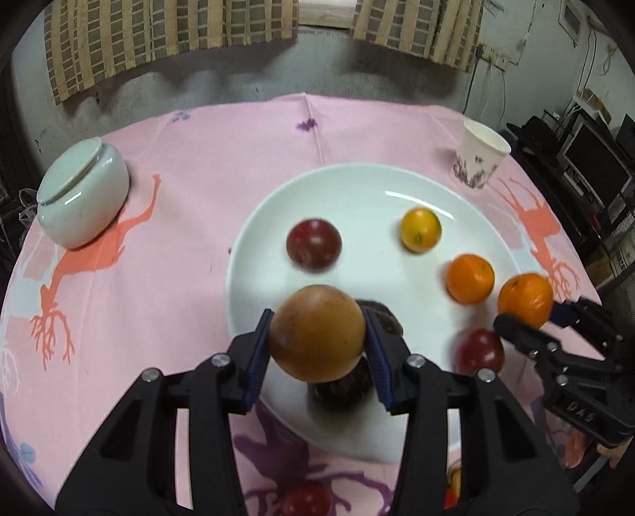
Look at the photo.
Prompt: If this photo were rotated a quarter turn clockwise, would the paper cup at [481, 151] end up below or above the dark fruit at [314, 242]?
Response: Below

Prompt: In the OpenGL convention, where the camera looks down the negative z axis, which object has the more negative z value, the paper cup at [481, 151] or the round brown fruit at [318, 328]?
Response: The paper cup

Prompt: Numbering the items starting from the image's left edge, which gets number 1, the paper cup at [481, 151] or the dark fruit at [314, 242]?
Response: The dark fruit

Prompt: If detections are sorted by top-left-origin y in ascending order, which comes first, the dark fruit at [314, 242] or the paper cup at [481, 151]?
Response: The paper cup

